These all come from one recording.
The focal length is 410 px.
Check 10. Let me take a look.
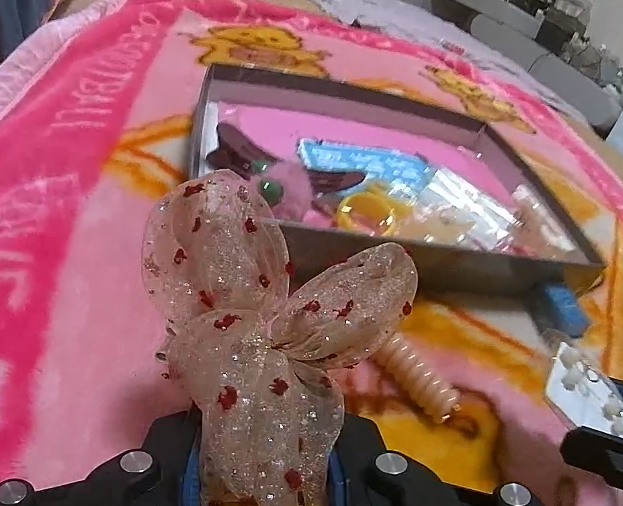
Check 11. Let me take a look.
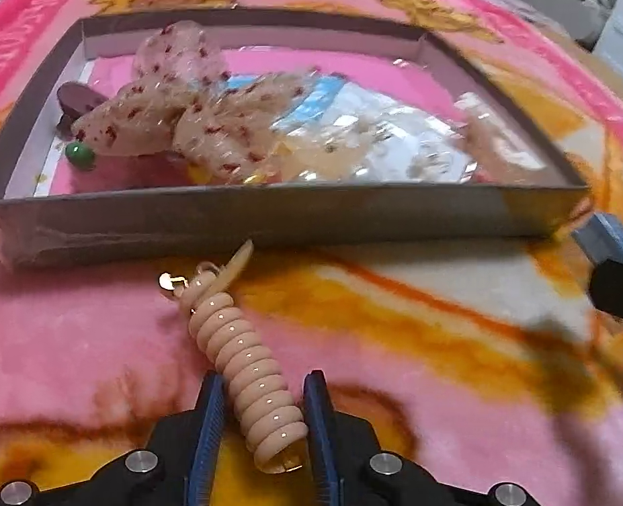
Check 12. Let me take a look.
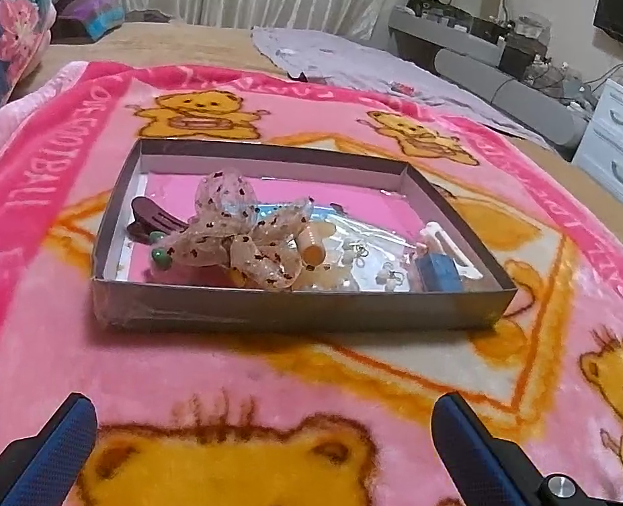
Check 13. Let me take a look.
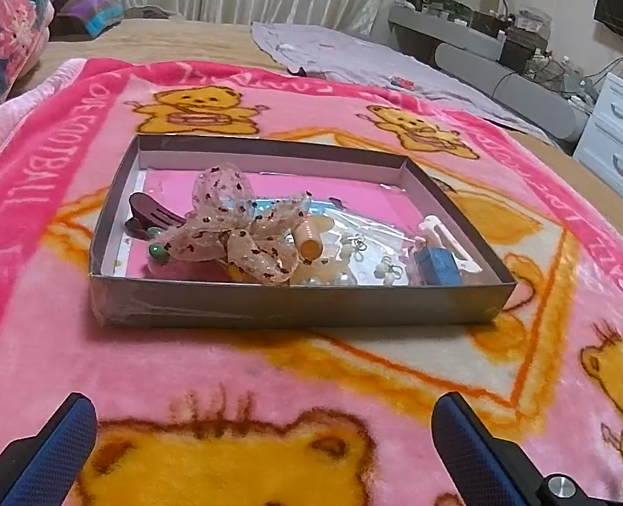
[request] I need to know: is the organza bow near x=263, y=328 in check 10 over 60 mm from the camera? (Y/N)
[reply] Y.
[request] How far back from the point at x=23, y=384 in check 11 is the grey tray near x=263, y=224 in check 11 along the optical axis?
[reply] That's about 44 mm.
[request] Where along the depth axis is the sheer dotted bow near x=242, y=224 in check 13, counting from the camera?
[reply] The sheer dotted bow near x=242, y=224 in check 13 sits about 262 mm away.
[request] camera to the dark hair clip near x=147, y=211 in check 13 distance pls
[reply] Around 300 mm.
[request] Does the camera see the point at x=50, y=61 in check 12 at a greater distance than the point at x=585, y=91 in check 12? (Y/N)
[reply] N.
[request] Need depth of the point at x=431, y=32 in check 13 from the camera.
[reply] The point at x=431, y=32 in check 13 sits about 2396 mm away.
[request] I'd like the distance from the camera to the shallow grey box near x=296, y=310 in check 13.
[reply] About 248 mm from the camera.
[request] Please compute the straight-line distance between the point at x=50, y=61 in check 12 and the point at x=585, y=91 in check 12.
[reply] Best guess: 2097 mm.
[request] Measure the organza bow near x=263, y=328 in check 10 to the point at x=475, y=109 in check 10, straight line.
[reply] Somewhere around 603 mm.
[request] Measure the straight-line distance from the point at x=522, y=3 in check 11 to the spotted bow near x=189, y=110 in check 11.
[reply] They're about 1134 mm apart.
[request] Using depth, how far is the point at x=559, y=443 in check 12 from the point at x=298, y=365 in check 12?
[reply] The distance is about 191 mm.
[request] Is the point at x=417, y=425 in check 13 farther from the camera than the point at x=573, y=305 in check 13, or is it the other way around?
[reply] The point at x=573, y=305 in check 13 is more distant.
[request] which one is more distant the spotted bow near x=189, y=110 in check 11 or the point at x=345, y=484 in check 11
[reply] The more distant is the spotted bow near x=189, y=110 in check 11.
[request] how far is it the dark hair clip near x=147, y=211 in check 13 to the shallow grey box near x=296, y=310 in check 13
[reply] About 144 mm apart.
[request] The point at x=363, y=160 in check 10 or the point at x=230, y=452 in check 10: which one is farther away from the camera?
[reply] Farther: the point at x=363, y=160 in check 10
